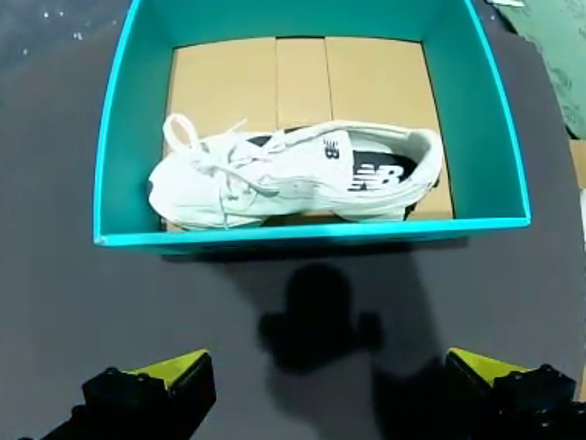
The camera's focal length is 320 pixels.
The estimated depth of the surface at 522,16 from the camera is 1333 millimetres.
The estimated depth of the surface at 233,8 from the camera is 337 millimetres.
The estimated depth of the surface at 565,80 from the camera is 1263 millimetres.
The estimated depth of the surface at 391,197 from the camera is 272 millimetres.
